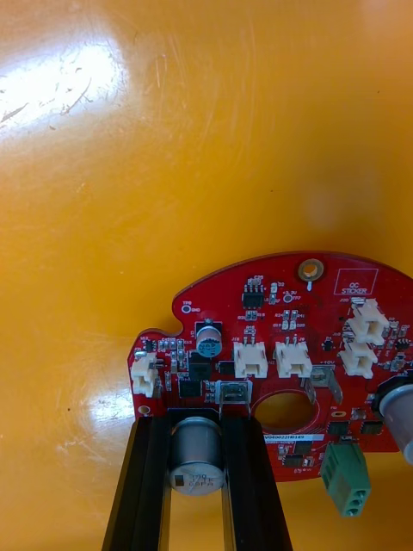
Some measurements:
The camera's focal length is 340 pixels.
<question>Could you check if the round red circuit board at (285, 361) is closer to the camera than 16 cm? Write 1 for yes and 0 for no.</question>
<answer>1</answer>
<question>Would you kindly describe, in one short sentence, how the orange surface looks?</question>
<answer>It is smooth and glossy, with faint scratches and small specks.</answer>
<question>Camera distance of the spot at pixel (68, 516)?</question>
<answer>12.9 cm, roughly.</answer>
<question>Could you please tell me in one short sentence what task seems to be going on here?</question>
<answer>A gripper seems to be grasping or about to pick up a circuit board by one of its components.</answer>
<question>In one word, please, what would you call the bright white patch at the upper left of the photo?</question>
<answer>Glare</answer>
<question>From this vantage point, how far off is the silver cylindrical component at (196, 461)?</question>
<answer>I'd estimate 8.7 cm.</answer>
